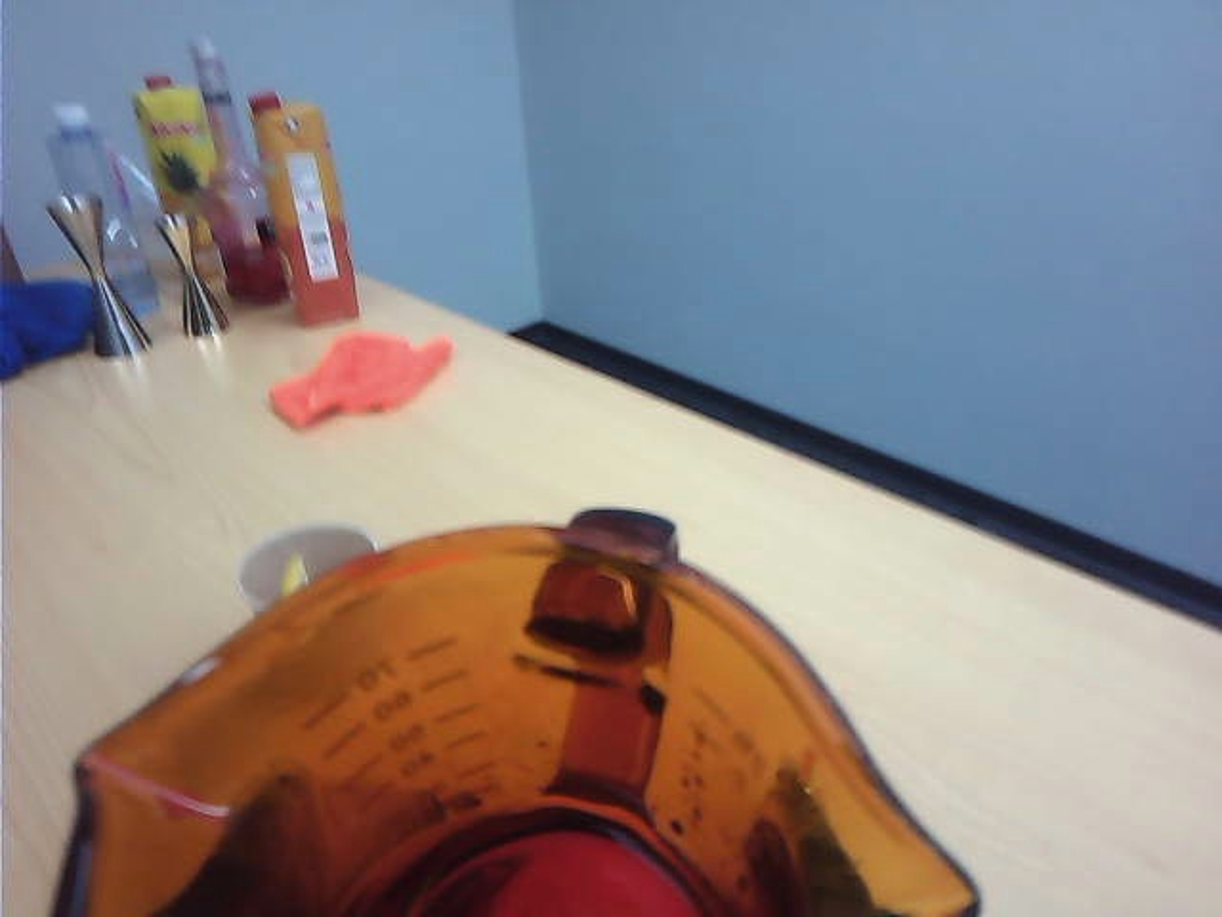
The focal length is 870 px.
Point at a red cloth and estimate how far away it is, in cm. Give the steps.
Location: (371, 371)
Edges: (269, 391), (452, 353)
Size in the image = √((452 - 269)² + (391 - 353)²) = 187 px
Physical size ≈ 18.1 cm
Depth = focal length · physical size / size in the image = 870 · 18.1 / 187 = 84.2 cm
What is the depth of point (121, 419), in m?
0.83
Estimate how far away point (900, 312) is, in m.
1.79
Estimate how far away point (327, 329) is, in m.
1.00
